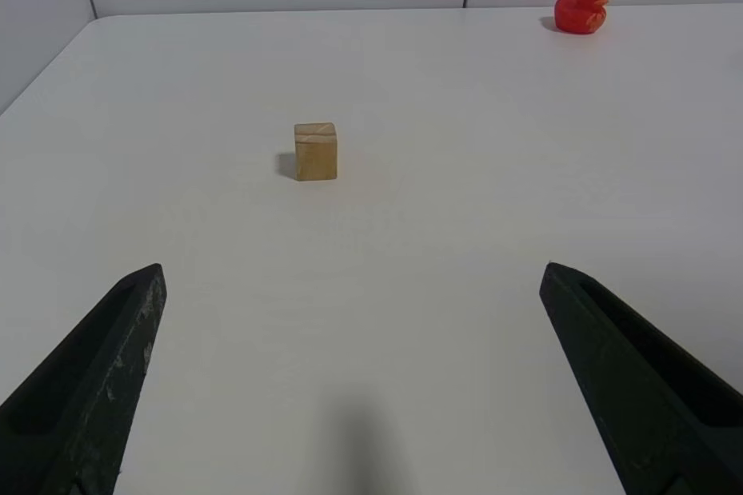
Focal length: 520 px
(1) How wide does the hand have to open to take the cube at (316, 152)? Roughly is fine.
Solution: 1 in
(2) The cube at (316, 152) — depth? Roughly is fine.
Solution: 12 in
